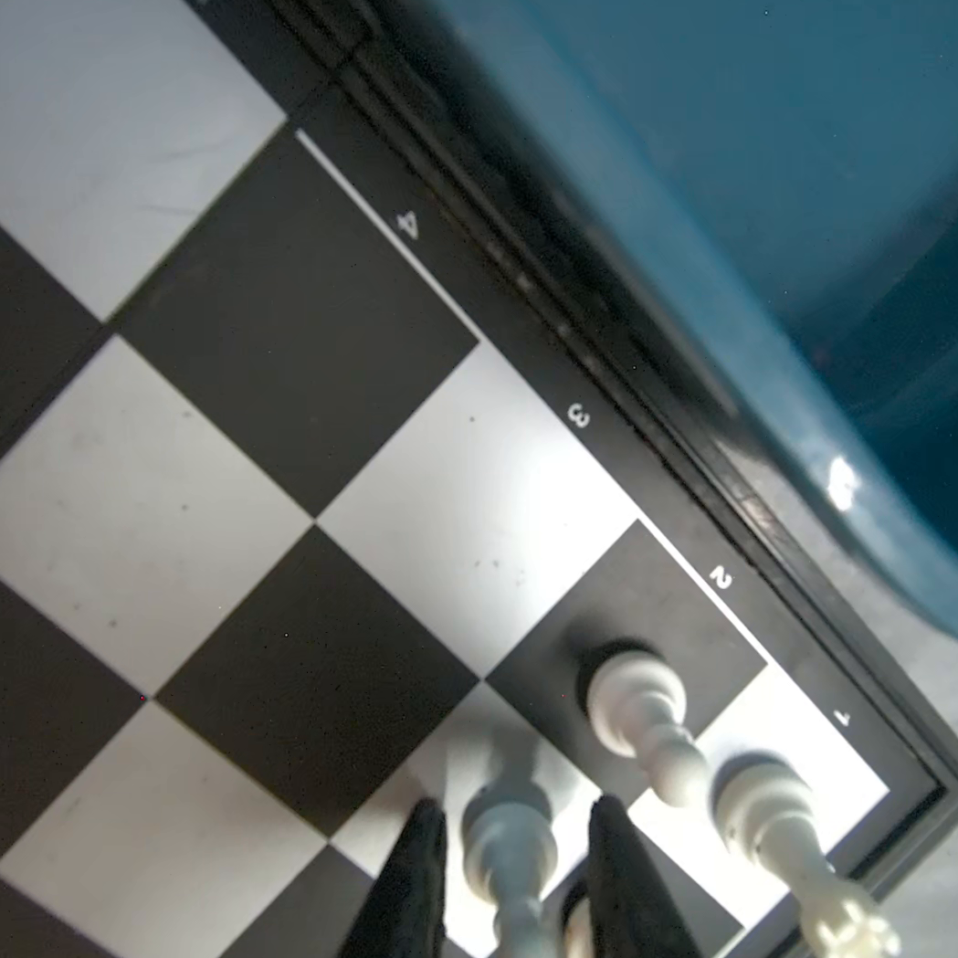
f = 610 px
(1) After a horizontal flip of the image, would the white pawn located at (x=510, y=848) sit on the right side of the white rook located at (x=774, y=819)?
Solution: Yes
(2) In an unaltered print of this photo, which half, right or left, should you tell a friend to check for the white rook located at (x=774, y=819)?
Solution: Right
